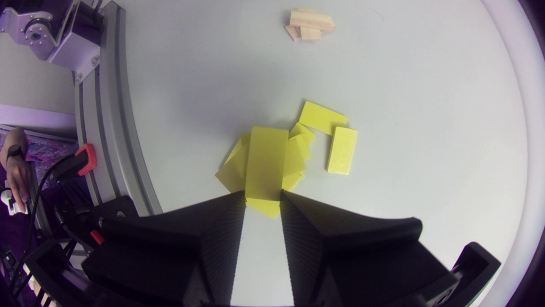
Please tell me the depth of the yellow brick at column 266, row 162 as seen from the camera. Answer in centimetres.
I'd estimate 12.5 centimetres.
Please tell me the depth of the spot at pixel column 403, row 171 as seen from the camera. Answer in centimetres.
I'd estimate 16.7 centimetres.
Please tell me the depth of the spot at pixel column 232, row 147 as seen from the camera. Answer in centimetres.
I'd estimate 17.9 centimetres.
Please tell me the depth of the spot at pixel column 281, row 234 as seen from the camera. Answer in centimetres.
I'd estimate 17.6 centimetres.
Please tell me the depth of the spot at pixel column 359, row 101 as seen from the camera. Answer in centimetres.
I'd estimate 17.1 centimetres.
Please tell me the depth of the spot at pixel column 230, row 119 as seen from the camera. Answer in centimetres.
I'd estimate 17.9 centimetres.
